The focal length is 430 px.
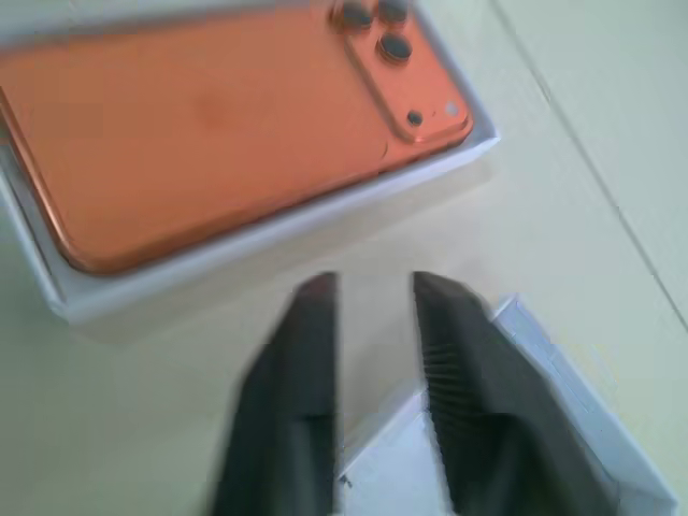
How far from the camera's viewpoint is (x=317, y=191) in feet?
0.517

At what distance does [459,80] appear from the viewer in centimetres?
20.9

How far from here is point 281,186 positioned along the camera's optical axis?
15.1 centimetres

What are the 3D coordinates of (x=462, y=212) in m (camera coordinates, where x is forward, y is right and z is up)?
(0.209, 0.061, 0.023)

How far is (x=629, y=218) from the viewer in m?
0.255

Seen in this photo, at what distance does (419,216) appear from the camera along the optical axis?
0.649ft

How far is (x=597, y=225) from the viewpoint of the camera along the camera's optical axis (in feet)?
0.797

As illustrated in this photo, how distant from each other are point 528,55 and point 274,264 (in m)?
0.231

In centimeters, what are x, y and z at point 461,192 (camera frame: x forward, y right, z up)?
(21.3, 6.2, 3.3)

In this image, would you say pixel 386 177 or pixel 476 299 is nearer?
pixel 476 299

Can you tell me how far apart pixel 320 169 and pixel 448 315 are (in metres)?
0.099

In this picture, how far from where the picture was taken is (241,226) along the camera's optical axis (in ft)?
0.486

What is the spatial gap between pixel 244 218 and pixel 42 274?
63 millimetres

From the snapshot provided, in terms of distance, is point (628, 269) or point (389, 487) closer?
point (389, 487)

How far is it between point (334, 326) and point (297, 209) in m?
0.087

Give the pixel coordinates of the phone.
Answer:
(214, 118)

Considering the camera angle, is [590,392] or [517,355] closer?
[517,355]

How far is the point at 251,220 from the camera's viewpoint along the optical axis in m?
0.148
